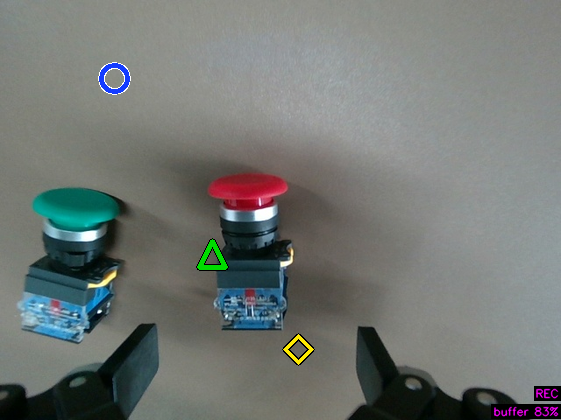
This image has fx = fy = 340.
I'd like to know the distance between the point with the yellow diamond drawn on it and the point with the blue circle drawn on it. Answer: 188 millimetres.
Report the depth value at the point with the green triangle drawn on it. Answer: 199 millimetres.
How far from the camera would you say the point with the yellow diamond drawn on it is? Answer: 210 millimetres.
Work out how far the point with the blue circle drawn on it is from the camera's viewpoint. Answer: 177 millimetres.
